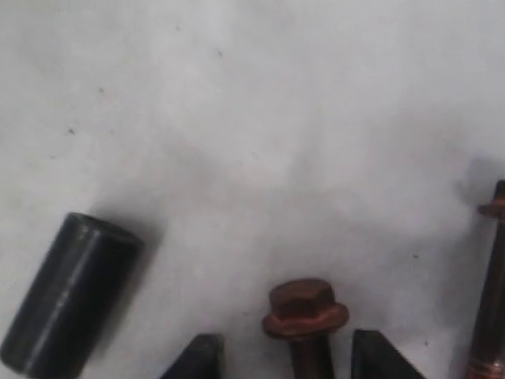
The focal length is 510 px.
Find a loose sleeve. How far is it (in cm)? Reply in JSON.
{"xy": [68, 297], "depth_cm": 10.4}
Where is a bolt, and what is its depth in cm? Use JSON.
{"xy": [306, 309], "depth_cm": 11.5}
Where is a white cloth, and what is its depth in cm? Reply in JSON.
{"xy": [292, 115], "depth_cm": 12.3}
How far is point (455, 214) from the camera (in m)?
0.13
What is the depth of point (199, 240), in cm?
12.0
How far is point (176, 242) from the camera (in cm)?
11.9
